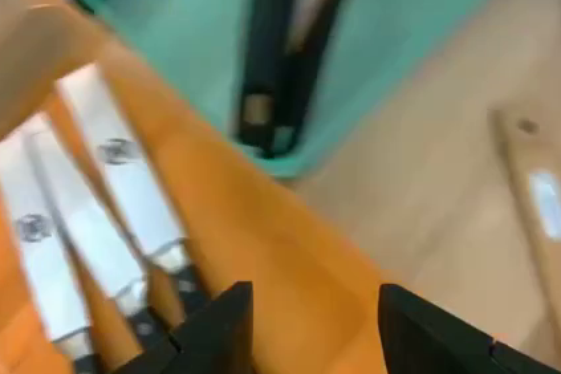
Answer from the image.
(1) what's the forward distance to the pale wooden utensil handle located at (x=553, y=246) from the fingertips along the gripper's axis
Solution: About 11.7 cm, forward only.
(2) what's the forward distance to the black-handled knives located at (x=104, y=224) from the fingertips along the gripper's axis
Solution: About 13.6 cm, forward only.
(3) what's the forward distance to the orange rectangular tray located at (x=288, y=277) from the fingertips along the gripper's axis
Solution: About 12.1 cm, forward only.
(4) How far do the fingertips need to slide left or right to match up with the black-handled knives located at (x=104, y=224)?
Solution: From here, 11.0 cm left.
(5) does the gripper need to shift left to line up with the pale wooden utensil handle located at (x=553, y=246)
Solution: No
(6) how far left or right do the fingers have to go to be in line with the orange rectangular tray located at (x=288, y=277)
Solution: Should be 0.5 cm left.
